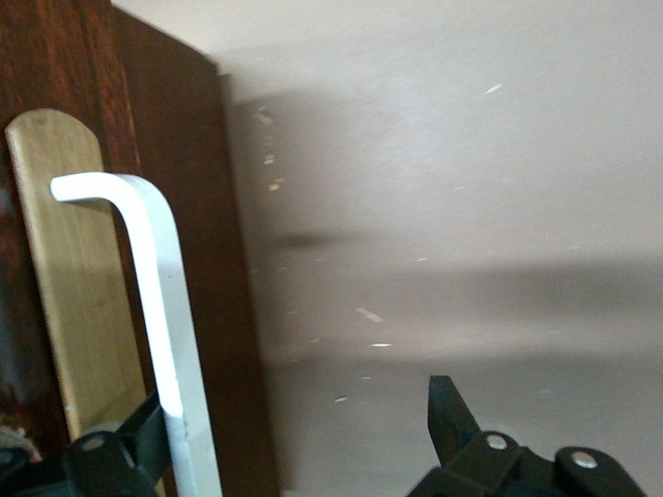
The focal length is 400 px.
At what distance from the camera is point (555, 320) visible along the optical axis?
223mm

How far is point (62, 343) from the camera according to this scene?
0.123 meters

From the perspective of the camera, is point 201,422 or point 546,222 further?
point 546,222

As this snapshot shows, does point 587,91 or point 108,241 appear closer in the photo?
point 108,241

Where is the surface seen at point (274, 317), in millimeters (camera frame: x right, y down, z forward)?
(-42, 44, 276)

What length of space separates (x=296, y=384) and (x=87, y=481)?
192mm

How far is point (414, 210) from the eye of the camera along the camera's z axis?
0.236 metres

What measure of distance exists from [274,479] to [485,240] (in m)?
0.223

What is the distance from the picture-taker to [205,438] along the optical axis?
12.9 centimetres

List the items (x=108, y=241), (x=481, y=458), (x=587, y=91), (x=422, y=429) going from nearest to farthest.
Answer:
(x=481, y=458), (x=108, y=241), (x=587, y=91), (x=422, y=429)

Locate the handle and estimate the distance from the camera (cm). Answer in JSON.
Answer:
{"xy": [167, 311], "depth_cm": 11.7}

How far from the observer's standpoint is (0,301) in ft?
0.382

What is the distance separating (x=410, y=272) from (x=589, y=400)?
12.2cm

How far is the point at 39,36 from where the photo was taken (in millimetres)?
132

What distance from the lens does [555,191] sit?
0.697ft

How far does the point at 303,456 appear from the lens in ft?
0.942

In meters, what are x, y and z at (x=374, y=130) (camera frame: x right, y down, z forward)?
(0.023, -0.072, 0.236)

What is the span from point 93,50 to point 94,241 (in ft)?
0.241
